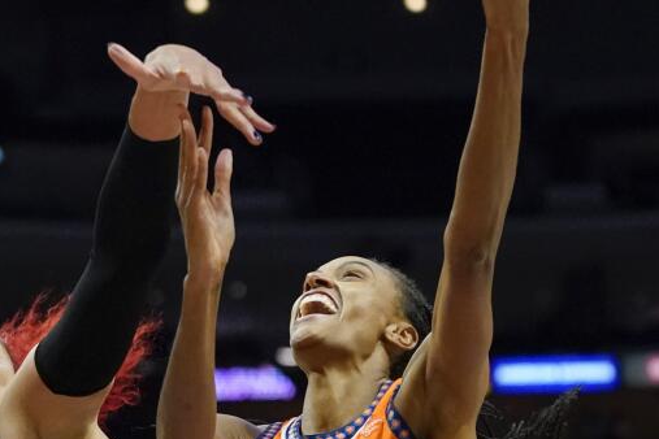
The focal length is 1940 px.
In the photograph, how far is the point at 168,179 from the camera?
3605 mm

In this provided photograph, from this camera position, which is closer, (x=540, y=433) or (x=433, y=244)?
(x=540, y=433)

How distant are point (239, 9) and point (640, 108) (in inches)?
224

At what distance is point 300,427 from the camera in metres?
4.62

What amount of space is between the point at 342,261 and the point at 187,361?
0.55 m

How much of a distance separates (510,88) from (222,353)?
21.2 m

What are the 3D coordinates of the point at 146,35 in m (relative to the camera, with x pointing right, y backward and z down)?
(-2.37, -25.00, -2.38)

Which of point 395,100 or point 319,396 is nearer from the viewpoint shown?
point 319,396

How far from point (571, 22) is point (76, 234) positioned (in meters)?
7.74

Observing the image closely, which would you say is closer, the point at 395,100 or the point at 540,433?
the point at 540,433

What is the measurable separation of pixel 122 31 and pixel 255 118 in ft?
70.7

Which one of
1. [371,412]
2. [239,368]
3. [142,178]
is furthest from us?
[239,368]

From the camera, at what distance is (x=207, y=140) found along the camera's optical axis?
13.5 feet

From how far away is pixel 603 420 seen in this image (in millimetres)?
25731

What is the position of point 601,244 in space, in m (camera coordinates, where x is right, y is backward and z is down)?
(3.63, -26.28, 0.34)

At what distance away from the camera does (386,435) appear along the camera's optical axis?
4362 millimetres

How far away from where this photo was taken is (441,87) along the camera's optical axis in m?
26.9

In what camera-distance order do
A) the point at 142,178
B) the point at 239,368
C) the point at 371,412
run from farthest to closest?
the point at 239,368, the point at 371,412, the point at 142,178

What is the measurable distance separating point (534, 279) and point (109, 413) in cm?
2252

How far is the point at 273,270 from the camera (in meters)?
26.1

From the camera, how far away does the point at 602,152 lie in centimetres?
2716

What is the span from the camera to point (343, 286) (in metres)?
4.77

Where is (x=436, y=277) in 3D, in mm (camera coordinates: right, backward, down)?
(1383, -25365, 754)
